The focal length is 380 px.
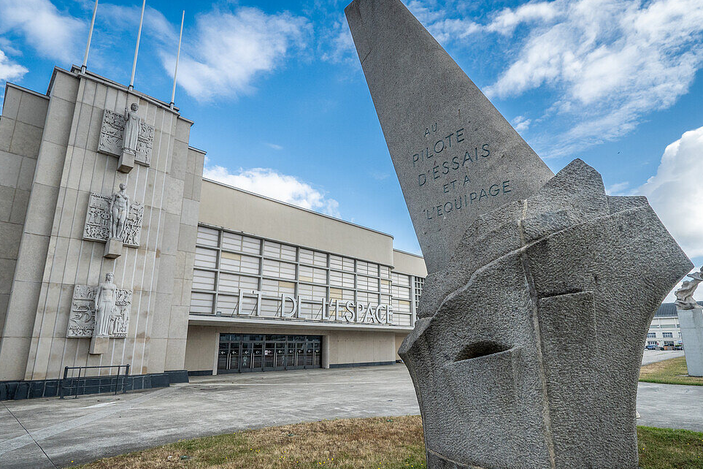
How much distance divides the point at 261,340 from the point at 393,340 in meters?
12.7

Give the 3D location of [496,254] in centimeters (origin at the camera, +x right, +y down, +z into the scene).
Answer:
(104, 15, 266)

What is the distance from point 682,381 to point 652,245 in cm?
1735

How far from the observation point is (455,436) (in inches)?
104

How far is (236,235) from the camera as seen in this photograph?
81.2ft

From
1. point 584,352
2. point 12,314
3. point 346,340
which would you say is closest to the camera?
point 584,352

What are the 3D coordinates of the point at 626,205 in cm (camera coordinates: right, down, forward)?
(190, -20, 254)

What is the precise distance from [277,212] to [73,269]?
44.8ft

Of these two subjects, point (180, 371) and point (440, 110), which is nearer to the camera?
point (440, 110)

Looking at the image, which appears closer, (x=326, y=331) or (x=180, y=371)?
(x=180, y=371)

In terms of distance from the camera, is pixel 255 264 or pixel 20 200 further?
pixel 255 264

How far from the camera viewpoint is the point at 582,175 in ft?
8.87

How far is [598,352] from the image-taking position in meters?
2.34

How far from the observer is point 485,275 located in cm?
264

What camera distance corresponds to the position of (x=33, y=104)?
52.6 feet

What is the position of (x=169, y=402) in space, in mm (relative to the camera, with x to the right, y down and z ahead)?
(-5537, 5145, 11817)

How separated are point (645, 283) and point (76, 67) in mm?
20310

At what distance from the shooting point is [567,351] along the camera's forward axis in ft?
7.77

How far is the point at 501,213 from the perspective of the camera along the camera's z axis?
2776mm

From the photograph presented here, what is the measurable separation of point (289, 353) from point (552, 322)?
27474 millimetres

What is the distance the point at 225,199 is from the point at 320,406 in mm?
17311

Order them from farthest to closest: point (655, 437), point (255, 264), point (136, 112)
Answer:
1. point (255, 264)
2. point (136, 112)
3. point (655, 437)

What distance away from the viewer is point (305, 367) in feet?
93.7
